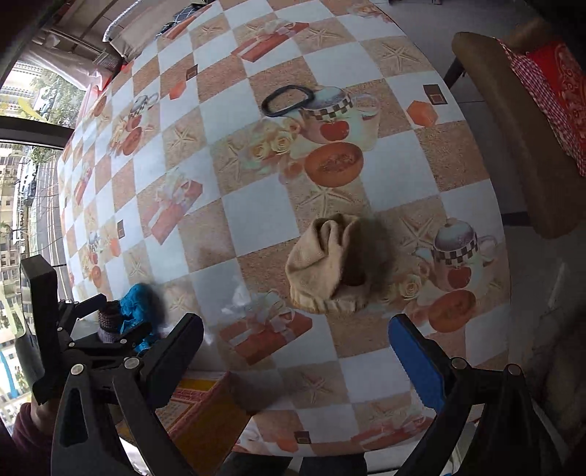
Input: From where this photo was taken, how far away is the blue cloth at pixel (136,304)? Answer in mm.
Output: Roughly 226mm from the viewpoint.
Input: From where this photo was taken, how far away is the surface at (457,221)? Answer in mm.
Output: Roughly 162mm from the viewpoint.
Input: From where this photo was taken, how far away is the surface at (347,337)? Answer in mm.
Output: Roughly 196mm from the viewpoint.
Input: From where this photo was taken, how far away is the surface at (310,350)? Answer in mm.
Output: Roughly 206mm from the viewpoint.
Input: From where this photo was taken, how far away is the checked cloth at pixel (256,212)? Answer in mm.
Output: Roughly 206mm from the viewpoint.
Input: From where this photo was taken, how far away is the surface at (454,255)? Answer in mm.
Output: Roughly 166mm from the viewpoint.
